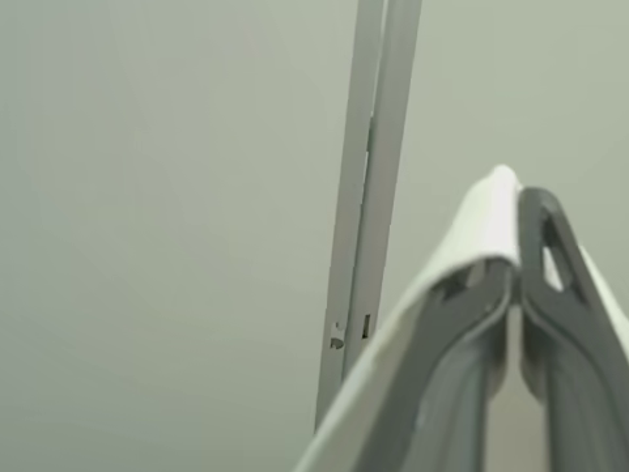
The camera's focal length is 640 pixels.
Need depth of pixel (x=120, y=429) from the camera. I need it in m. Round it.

Somewhere near 0.62 meters.

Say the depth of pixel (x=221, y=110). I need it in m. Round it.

Maybe 0.54 meters.

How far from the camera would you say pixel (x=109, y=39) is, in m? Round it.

0.50 meters or so.

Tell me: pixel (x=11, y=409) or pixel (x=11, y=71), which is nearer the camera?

It looks like pixel (x=11, y=71) is nearer.

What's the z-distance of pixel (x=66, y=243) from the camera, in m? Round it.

Around 0.55 meters.

